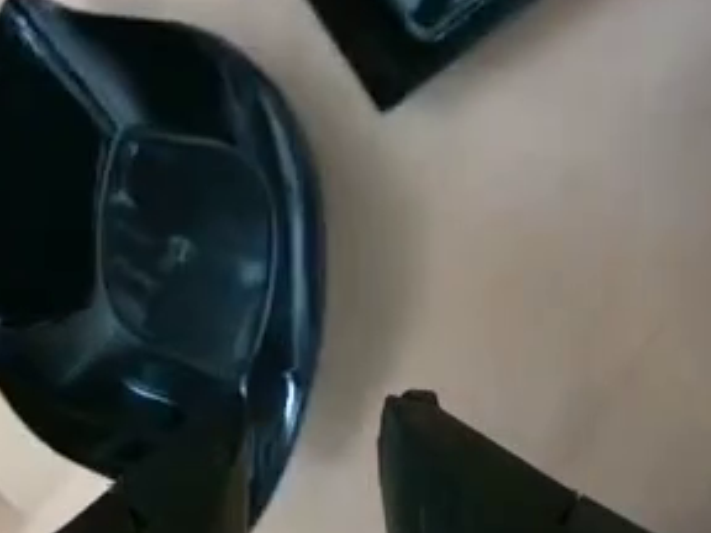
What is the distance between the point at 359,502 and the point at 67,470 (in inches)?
2.87

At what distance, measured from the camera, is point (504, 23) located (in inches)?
5.14

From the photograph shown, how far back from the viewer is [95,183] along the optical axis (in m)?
0.155

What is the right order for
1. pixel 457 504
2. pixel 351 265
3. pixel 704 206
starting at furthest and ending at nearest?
pixel 351 265, pixel 704 206, pixel 457 504

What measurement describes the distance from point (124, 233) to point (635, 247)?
91 millimetres

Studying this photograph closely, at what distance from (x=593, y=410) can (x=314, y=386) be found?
49mm

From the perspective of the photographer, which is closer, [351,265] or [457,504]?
[457,504]

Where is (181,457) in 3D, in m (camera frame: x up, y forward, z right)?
(-0.020, 0.081, -0.018)

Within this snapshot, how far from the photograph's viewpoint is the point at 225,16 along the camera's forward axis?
0.489ft

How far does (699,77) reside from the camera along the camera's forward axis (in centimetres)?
12.6

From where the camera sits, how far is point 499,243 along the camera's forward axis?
138 mm

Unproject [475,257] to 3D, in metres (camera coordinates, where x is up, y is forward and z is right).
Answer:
(0.001, 0.140, 0.019)

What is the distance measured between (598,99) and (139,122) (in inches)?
3.12

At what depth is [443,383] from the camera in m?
0.145

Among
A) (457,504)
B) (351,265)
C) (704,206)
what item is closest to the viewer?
(457,504)

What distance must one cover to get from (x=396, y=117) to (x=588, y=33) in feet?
0.104

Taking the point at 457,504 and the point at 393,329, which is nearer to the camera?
the point at 457,504

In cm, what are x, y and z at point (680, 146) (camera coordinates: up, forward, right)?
(1.8, 12.8, 4.7)

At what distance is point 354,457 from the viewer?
0.500ft

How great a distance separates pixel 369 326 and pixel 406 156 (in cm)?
3.1

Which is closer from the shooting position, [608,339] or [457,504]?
[457,504]

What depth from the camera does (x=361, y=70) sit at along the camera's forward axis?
136 millimetres

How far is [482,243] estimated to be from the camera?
13.9cm
